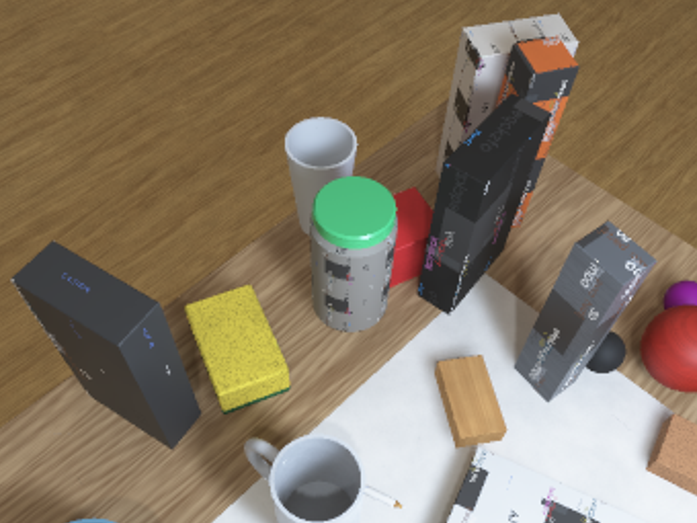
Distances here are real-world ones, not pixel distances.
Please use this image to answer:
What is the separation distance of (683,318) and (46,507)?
0.552 metres

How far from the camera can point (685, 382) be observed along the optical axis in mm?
575

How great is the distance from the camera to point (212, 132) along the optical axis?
6.424 feet

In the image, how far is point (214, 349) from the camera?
58.3 cm

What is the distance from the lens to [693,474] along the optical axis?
54.2cm

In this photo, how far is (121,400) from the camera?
53.7 cm

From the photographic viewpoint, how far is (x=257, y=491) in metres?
0.548

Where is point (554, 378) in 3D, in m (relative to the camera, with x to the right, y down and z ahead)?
(0.175, 0.100, 0.576)

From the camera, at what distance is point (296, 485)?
1.763ft

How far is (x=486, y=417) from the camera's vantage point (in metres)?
0.568

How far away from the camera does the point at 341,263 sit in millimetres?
555

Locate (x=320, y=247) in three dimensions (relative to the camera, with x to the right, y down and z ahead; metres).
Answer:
(-0.022, -0.010, 0.555)

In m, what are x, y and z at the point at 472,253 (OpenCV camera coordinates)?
(0.107, -0.006, 0.596)
